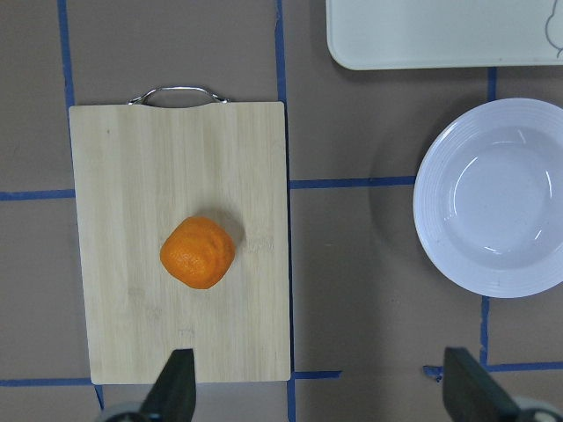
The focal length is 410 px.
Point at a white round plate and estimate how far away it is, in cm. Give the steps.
Location: (487, 202)
Edges: (488, 103), (488, 295)
Apparent size = 295 - 103 = 192 px
Physical size ≈ 21.3 cm
Depth = focal length × physical size / apparent size = 410 × 21.3 / 192 = 45.5 cm
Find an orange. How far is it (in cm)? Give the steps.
Location: (198, 251)
Edges: (178, 279), (218, 225)
Apparent size = √((218 - 178)² + (279 - 225)²) = 67 px
Physical size ≈ 6.7 cm
Depth = focal length × physical size / apparent size = 410 × 6.7 / 67 = 41.0 cm
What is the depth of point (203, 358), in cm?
48.1
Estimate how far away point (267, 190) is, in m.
0.449
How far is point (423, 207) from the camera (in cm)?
44.6
